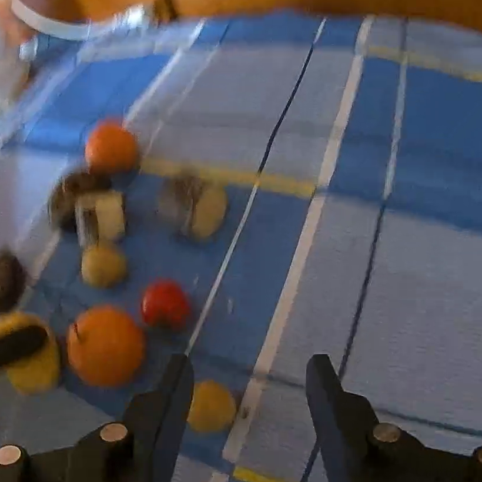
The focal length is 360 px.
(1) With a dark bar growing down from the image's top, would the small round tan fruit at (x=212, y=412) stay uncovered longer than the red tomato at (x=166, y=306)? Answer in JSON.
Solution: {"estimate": "yes"}
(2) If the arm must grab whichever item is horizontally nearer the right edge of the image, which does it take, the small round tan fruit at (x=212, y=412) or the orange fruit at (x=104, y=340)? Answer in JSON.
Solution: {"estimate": "the small round tan fruit"}
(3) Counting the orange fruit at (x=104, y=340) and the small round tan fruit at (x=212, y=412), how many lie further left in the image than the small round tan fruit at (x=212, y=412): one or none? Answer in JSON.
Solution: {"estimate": "one"}
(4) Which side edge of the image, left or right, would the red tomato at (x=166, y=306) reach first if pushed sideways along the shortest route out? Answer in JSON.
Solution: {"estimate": "left"}
